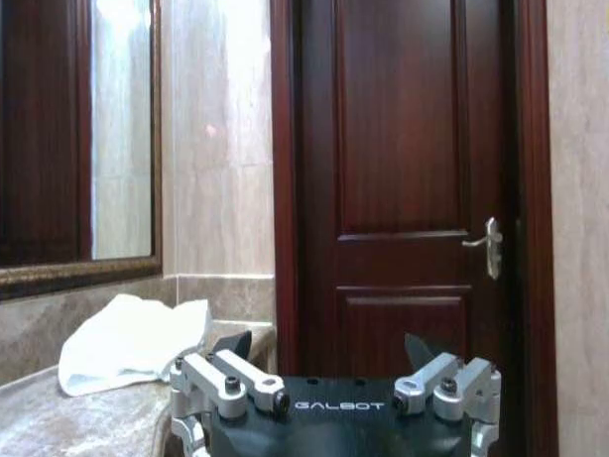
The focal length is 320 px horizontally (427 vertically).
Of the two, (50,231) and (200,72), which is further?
(50,231)

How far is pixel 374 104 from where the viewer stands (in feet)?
3.72

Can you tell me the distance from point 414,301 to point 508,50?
2.204 ft

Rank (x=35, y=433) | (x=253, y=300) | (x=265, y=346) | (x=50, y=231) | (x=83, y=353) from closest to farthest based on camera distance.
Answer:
(x=35, y=433)
(x=83, y=353)
(x=265, y=346)
(x=253, y=300)
(x=50, y=231)

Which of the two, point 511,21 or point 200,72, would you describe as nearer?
point 511,21

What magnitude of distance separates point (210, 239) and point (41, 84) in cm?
104.3

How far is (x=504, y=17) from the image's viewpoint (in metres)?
1.02

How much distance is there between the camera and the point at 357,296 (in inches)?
44.60

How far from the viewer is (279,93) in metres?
1.10

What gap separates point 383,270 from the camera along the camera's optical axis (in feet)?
3.65

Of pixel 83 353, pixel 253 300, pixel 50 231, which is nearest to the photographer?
pixel 83 353

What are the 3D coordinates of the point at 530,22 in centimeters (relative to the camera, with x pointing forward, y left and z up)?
(92.0, -64.9, 44.5)

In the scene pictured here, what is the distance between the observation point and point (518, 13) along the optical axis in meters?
0.96

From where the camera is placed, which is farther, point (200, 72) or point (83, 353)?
point (200, 72)

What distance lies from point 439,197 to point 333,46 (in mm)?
550

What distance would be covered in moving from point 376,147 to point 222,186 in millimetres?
553

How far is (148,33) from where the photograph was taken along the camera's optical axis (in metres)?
1.11

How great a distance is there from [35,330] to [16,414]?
0.592ft

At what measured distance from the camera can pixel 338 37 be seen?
116.9 cm

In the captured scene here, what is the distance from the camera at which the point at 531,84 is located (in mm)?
912

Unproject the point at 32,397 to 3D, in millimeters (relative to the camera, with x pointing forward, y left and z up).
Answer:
(622, 516, -240)

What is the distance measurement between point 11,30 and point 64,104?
417 millimetres

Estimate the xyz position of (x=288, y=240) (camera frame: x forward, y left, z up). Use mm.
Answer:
(1073, 54, -30)
